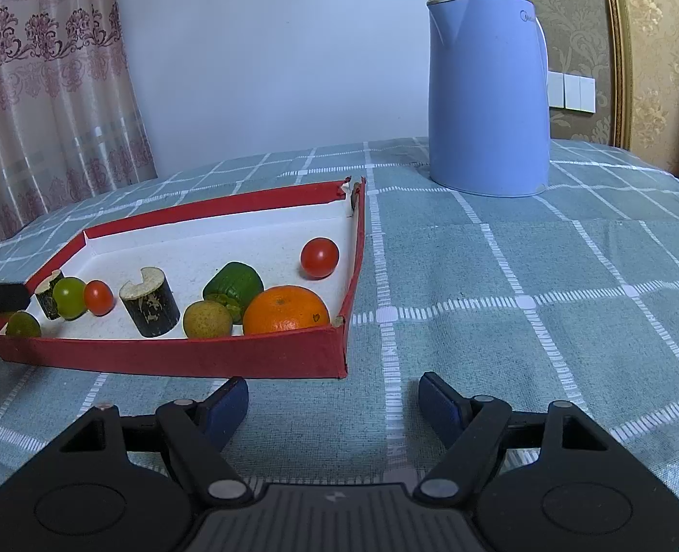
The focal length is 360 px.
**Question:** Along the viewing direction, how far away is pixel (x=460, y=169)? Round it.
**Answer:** 36 cm

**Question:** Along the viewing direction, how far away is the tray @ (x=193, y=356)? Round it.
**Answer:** 17 cm

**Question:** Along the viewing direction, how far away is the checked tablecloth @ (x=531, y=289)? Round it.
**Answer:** 21 cm

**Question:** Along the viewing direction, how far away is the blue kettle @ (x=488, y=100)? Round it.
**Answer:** 31 cm

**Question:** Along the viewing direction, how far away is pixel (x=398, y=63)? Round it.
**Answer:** 87 cm

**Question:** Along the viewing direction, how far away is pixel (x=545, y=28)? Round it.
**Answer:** 60 cm

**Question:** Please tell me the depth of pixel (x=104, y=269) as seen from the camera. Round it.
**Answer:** 32 cm

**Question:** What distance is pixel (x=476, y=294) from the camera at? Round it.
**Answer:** 22 cm

